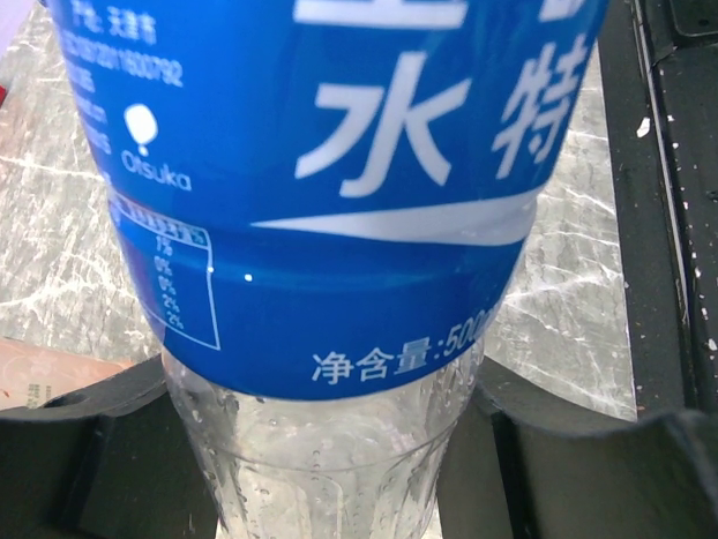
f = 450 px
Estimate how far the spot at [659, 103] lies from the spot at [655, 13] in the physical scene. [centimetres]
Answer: 7.6
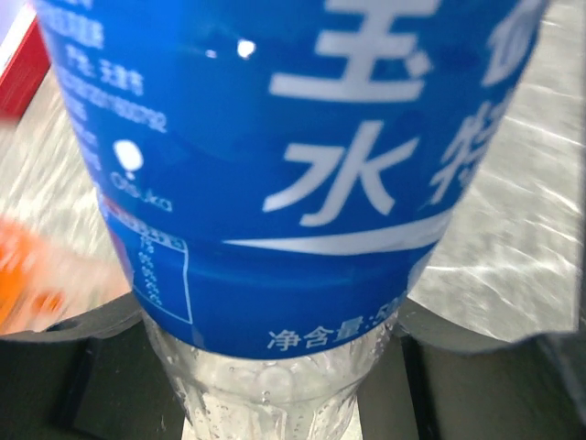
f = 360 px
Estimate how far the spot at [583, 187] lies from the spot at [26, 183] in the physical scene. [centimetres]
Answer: 56.6
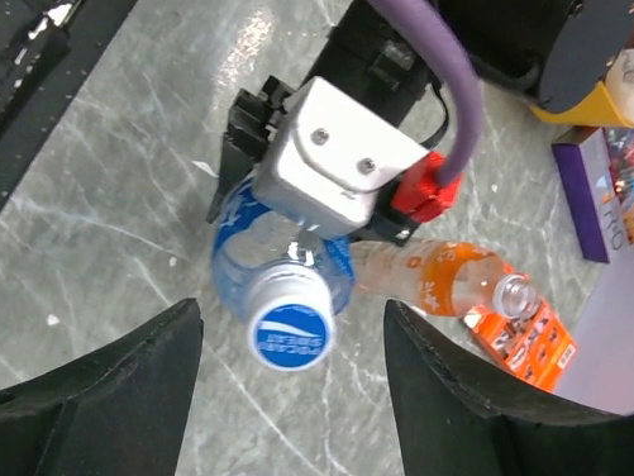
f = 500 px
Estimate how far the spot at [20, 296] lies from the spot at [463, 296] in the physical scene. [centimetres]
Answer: 33.8
